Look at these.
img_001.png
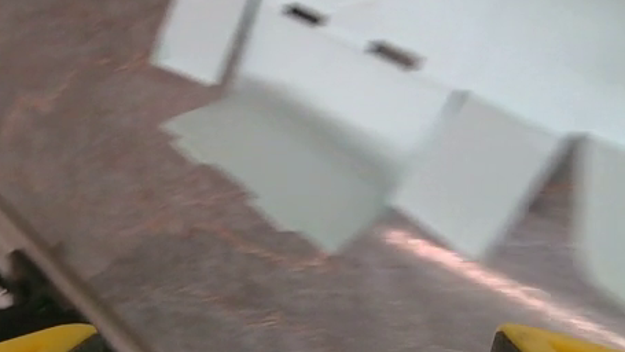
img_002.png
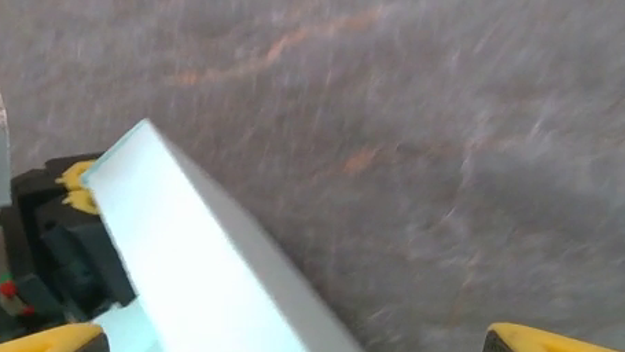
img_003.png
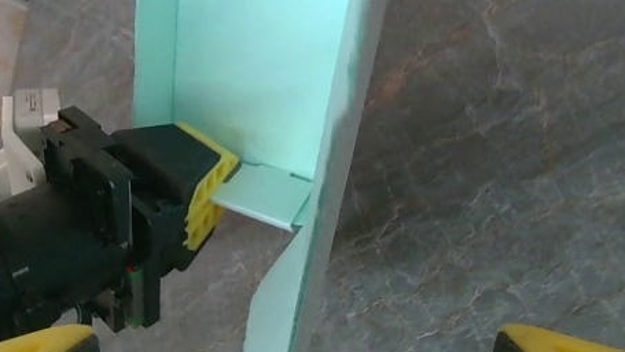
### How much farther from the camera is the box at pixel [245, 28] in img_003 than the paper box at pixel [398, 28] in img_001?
81 millimetres.

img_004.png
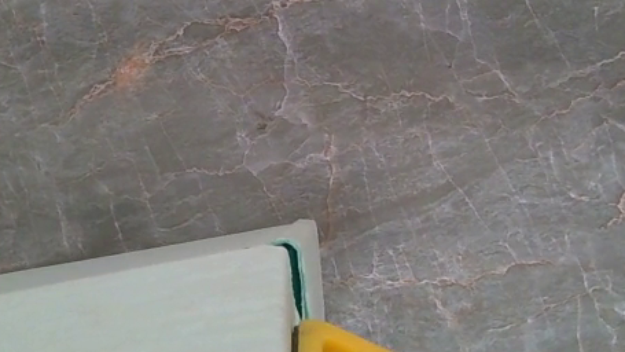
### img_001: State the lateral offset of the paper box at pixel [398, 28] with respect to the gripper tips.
Right by 38 millimetres.

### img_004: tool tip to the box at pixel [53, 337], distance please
40 millimetres.

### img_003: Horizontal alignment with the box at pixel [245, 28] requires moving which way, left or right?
Left.

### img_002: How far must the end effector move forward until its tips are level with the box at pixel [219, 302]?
59 millimetres.

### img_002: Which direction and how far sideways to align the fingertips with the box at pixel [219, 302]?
Left by 23 millimetres.

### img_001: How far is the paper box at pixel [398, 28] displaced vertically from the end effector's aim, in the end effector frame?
Up by 26 millimetres.

